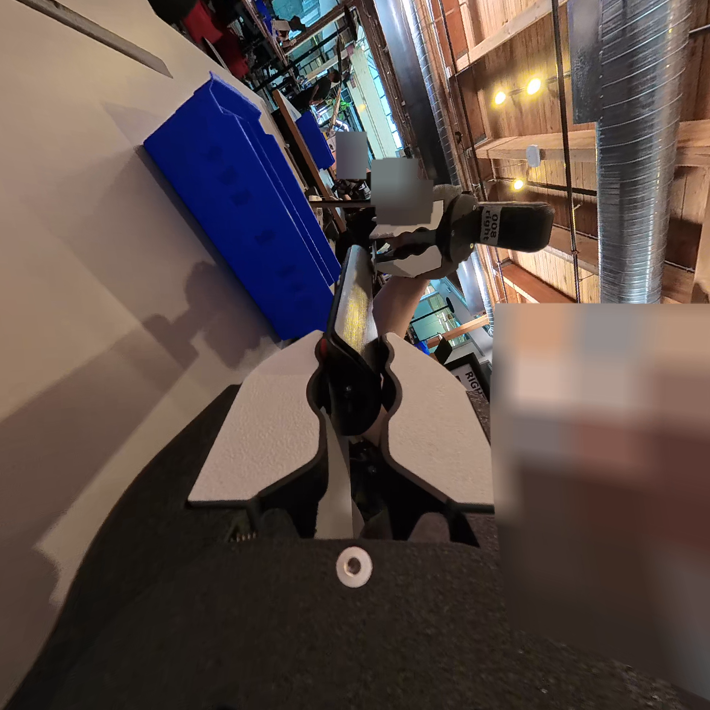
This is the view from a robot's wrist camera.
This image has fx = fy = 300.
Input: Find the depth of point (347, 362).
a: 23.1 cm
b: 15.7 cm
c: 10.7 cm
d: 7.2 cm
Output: c
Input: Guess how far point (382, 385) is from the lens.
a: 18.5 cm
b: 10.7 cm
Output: b
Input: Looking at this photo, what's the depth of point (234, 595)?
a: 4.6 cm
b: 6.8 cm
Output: a
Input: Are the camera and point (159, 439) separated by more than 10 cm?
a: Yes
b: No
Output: a
